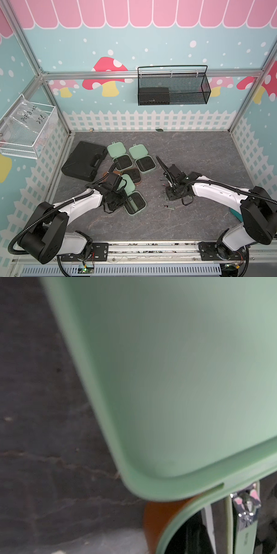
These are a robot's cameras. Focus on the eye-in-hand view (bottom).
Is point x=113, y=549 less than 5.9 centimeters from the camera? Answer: no
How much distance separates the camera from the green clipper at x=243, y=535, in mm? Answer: about 94 millimeters
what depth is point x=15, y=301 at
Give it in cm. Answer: about 6.0 centimeters
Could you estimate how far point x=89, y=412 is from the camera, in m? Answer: about 0.073 meters
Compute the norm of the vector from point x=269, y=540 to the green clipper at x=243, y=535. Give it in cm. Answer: about 3.4 centimeters
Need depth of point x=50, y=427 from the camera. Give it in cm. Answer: about 7.3 centimeters
